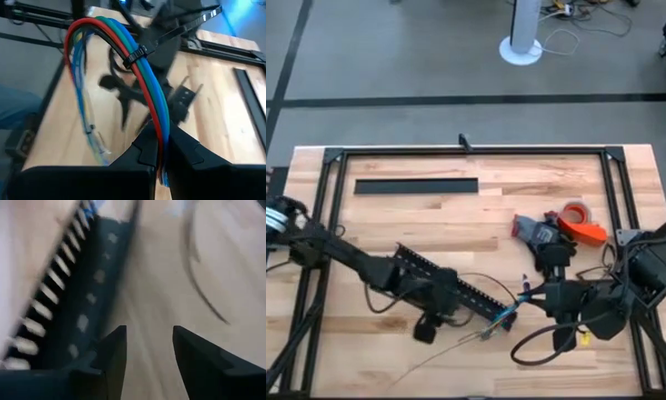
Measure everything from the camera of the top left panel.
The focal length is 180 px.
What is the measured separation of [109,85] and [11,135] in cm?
20.0

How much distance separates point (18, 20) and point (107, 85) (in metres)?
0.48

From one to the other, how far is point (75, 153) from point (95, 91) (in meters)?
0.17

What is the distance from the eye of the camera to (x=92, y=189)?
3.5 centimetres

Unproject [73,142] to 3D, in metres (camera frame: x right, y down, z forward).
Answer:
(-0.128, 0.093, 0.403)

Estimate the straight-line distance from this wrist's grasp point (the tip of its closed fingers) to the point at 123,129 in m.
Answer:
0.34

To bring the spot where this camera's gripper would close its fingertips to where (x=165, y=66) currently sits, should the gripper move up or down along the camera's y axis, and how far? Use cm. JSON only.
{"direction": "up", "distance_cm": 7.9}

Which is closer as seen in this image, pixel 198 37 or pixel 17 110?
pixel 17 110

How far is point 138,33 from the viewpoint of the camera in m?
0.63

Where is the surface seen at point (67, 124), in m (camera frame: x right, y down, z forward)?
(-0.149, 0.057, 0.425)

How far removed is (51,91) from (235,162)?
501 mm

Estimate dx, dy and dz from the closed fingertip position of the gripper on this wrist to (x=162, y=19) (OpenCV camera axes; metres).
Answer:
(0.024, -0.137, 0.151)

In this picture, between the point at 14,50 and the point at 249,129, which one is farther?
the point at 14,50

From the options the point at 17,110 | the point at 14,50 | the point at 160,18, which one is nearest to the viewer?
the point at 160,18

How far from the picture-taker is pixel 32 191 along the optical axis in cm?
3.6

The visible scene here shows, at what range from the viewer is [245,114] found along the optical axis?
1.756 ft

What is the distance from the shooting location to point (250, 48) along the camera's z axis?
0.76 metres

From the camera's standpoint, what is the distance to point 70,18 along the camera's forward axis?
0.62m

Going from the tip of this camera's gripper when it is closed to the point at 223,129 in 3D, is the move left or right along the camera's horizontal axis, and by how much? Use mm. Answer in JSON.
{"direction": "right", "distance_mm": 236}

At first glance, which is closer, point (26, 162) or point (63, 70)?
point (26, 162)

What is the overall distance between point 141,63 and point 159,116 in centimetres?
2.6

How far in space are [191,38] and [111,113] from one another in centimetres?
46.2

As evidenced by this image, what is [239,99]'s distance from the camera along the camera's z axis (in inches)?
22.42

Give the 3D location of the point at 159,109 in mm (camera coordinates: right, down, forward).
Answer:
(12, 4, 82)

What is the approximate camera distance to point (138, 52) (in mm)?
81

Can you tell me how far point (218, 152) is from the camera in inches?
17.48

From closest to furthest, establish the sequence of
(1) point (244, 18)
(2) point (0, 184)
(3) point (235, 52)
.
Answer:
(2) point (0, 184) < (3) point (235, 52) < (1) point (244, 18)
